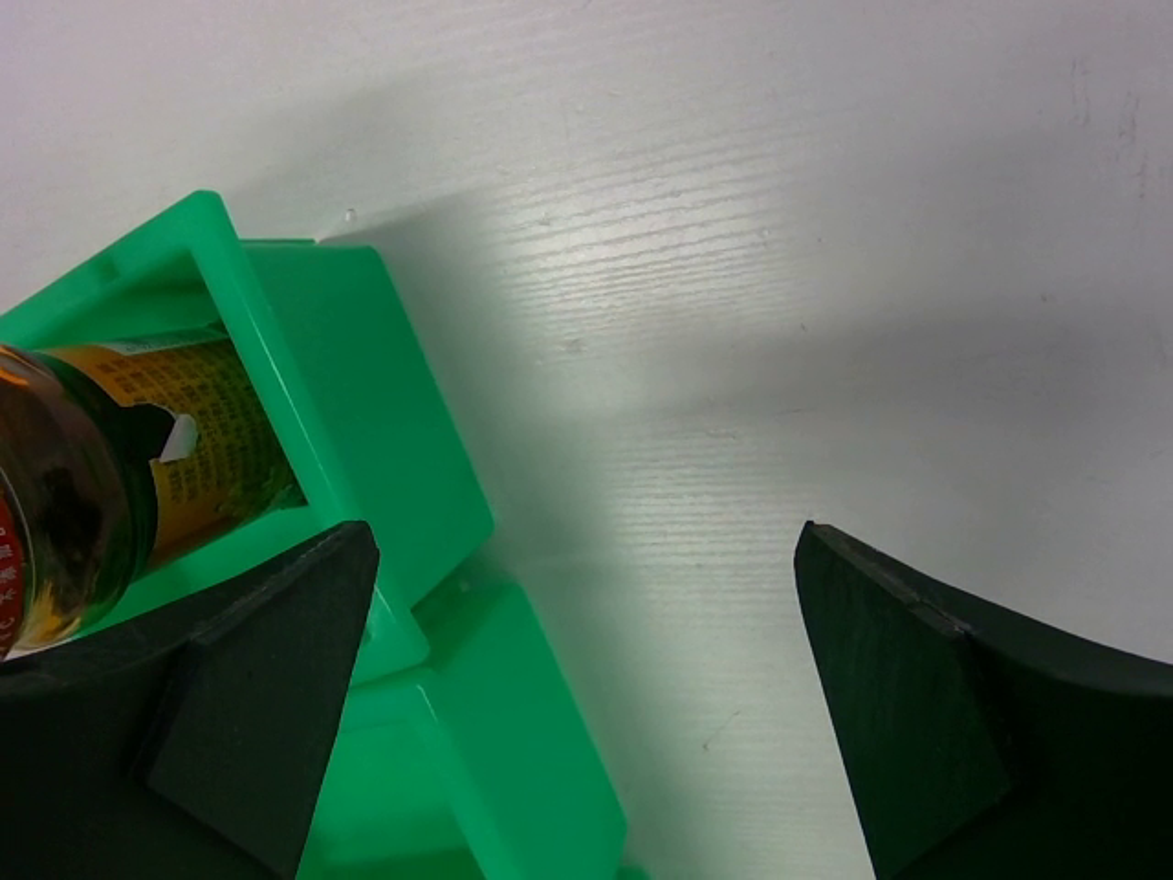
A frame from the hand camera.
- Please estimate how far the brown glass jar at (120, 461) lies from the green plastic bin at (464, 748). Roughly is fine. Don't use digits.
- One hundred four millimetres.
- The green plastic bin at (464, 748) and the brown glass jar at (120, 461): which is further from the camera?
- The green plastic bin.
